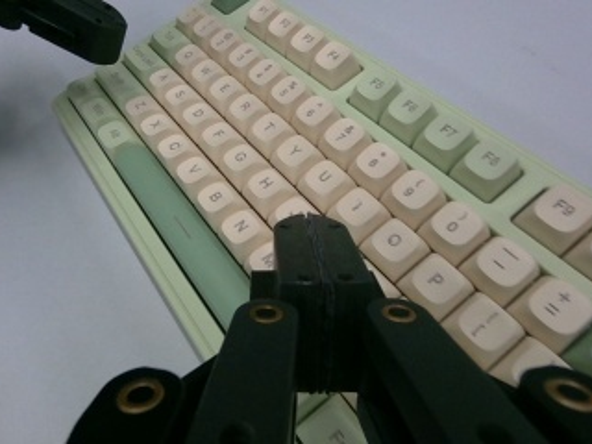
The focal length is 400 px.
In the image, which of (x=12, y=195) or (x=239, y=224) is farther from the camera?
(x=12, y=195)

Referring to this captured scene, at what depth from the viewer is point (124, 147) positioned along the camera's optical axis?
0.188m

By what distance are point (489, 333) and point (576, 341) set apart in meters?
0.024

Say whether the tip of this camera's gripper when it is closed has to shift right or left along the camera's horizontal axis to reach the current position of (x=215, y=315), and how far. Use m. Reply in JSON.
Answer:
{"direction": "left", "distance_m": 0.031}

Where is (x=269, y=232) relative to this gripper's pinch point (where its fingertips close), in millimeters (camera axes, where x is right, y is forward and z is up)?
(-12, 42, 3)

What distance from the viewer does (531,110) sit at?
207mm

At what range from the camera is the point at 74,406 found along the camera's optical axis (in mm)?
154

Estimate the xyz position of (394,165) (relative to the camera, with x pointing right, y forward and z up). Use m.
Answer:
(0.037, 0.155, 0.021)

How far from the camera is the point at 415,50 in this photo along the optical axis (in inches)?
9.51

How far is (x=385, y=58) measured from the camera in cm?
24.2

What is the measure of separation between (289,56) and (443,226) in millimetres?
120

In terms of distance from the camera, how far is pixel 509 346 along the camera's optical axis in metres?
0.122

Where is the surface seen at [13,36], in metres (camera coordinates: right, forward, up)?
(-0.227, 0.307, 0.150)

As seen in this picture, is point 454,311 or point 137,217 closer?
point 454,311

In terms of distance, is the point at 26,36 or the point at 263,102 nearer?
the point at 263,102

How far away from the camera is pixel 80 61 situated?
0.908ft

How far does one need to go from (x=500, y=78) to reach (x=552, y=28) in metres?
0.051

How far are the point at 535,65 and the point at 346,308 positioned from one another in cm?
21.6

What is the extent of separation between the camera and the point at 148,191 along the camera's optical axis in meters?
0.173

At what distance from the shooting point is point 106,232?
197 millimetres

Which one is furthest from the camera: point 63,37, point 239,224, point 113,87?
point 113,87

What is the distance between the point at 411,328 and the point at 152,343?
5.19 inches

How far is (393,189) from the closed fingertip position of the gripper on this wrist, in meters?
0.054

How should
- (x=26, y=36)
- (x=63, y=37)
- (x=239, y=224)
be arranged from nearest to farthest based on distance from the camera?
(x=239, y=224), (x=63, y=37), (x=26, y=36)

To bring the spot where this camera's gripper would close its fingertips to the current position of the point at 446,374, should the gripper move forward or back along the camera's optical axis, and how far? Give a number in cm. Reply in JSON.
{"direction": "back", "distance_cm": 6.0}

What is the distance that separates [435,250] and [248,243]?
2.62 inches

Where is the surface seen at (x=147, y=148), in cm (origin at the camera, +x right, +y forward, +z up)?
(-7.2, 18.9, 3.5)
